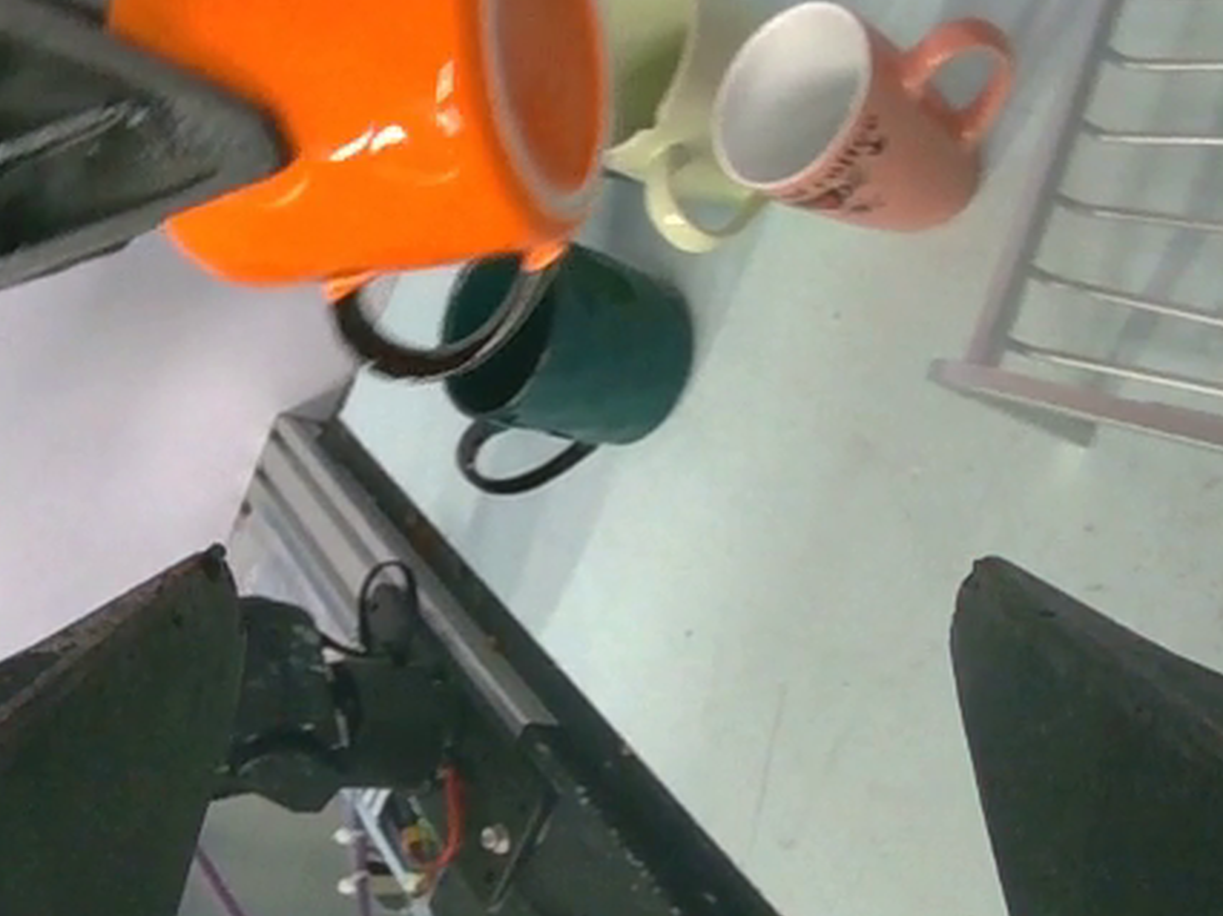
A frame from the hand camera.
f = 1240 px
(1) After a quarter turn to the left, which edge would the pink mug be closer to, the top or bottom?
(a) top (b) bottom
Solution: (a) top
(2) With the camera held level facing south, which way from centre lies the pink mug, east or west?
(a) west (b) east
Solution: (a) west
